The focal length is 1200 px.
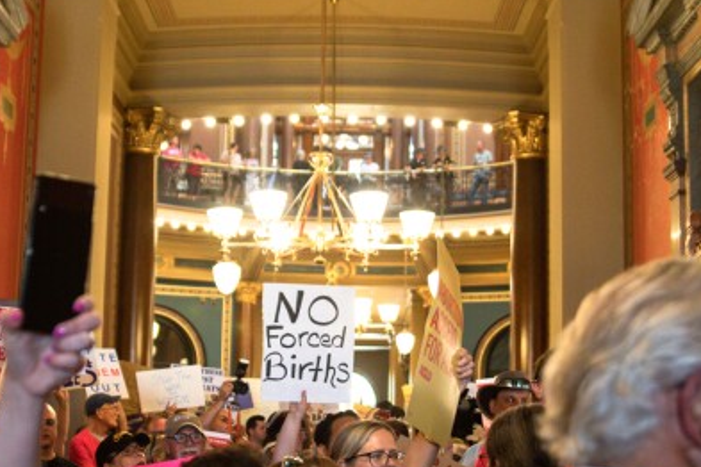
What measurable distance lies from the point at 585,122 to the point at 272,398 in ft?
20.9

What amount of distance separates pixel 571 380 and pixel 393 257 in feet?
77.0

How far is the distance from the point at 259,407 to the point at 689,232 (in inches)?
266

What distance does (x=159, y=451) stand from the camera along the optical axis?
618 cm

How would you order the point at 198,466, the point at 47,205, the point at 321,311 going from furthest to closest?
the point at 321,311, the point at 198,466, the point at 47,205

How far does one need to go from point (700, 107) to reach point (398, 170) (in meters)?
18.7

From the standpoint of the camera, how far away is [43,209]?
165cm

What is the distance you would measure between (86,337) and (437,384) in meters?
2.46

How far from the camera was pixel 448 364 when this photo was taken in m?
4.27

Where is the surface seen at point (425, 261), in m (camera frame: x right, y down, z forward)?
(1.33, 0.50, 21.37)

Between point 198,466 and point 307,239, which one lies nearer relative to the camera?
point 198,466

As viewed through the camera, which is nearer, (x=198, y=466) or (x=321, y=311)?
(x=198, y=466)

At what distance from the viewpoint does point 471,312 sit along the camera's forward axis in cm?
2534

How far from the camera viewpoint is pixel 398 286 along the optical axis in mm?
25156

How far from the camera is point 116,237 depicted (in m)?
13.6

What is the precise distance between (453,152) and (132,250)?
47.4 feet

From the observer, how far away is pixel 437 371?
416cm

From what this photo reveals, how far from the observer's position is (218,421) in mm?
8409

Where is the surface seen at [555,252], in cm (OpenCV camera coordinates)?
(183, 17, 1081)

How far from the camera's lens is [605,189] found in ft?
34.8

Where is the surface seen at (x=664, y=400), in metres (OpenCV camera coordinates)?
(0.37, 0.20, 1.43)

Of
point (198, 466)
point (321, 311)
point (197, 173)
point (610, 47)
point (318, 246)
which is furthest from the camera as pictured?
point (197, 173)

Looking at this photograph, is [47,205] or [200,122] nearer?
[47,205]
